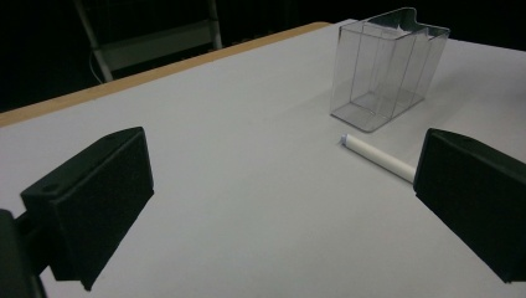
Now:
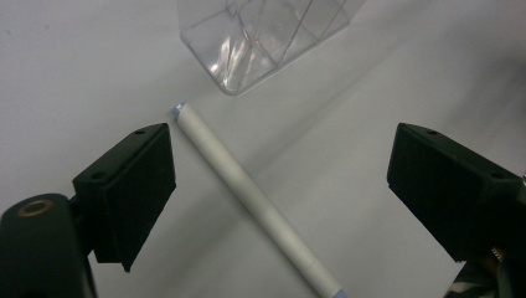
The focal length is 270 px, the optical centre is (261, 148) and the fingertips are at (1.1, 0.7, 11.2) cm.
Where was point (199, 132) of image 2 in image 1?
[361, 142]
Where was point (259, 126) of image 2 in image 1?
[393, 143]
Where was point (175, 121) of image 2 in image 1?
[343, 144]
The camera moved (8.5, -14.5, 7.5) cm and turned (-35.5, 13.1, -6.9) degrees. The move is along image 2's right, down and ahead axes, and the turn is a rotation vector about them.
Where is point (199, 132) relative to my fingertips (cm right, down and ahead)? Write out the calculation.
Match in image 1: (361, 142)
Lens distortion: small
Corrected for the turn = (361, 142) rotated by (35.5, -13.1, 6.9) degrees = (319, -35)
Shift in y = -35 - 132 = -167 px
Pixels from centre = -35 - 148 = -183 px
Depth = (focal length · move down - pixels from centre · move ahead) / shift = (270 · (-14.5) - (-183) · 7.5) / (-167) = (-3915 - (-1372.5)) / (-167) = -2542.5 / (-167) = 15.2 cm
Right of the camera = (x - centre x) · depth / focal length = (199 - 261) · 15.2 / 270 = -3.5 cm
Down from the camera = (y - centre y) · depth / focal length = (132 - 148) · 15.2 / 270 = -0.9 cm
From the fingertips = (right, down, depth) - fingertips = (-3.5, -0.9, 15.2) - (1.1, 0.7, 11.2) = (-4.6, -1.6, 4.0) cm
Between the fingers? no
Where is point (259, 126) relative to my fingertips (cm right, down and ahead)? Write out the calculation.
Match in image 1: (393, 143)
Lens distortion: small
Corrected for the turn = (393, 143) rotated by (35.5, -13.1, 6.9) degrees = (351, -26)
Shift in y = -26 - 126 = -152 px
Pixels from centre = -26 - 148 = -174 px
Depth = (focal length · move down - pixels from centre · move ahead) / shift = (270 · (-14.5) - (-174) · 7.5) / (-152) = (-3915 - (-1305)) / (-152) = -2610 / (-152) = 17.2 cm
Right of the camera = (x - centre x) · depth / focal length = (259 - 261) · 17.2 / 270 = -0.1 cm
Down from the camera = (y - centre y) · depth / focal length = (126 - 148) · 17.2 / 270 = -1.4 cm
From the fingertips = (right, down, depth) - fingertips = (-0.1, -1.4, 17.2) - (1.1, 0.7, 11.2) = (-1.2, -2.1, 6.0) cm
Between the fingers? no
